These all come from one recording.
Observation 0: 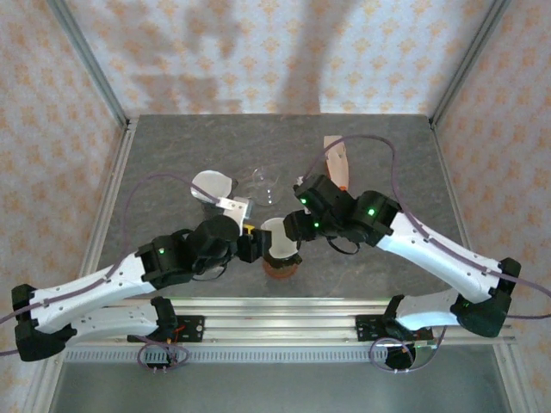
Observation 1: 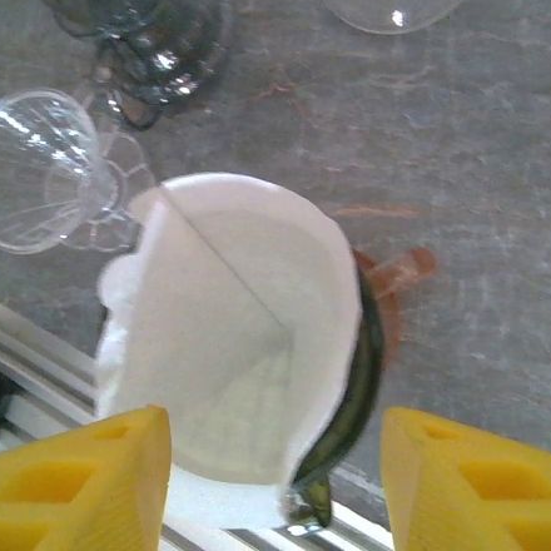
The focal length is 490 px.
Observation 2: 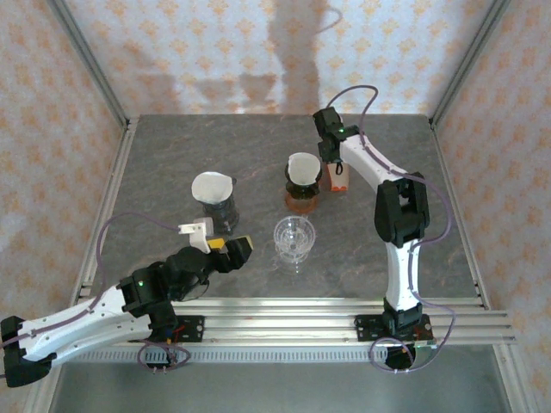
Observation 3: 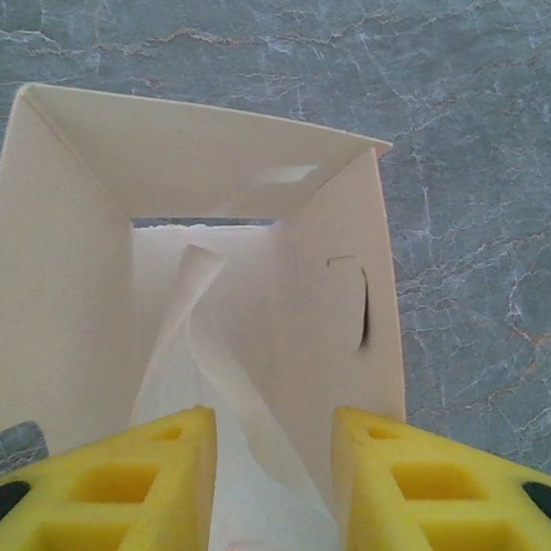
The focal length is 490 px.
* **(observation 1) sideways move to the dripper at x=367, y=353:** 0.030m right
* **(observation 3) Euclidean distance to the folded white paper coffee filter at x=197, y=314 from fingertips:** 0.102m
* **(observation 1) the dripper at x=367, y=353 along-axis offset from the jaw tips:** 0.061m
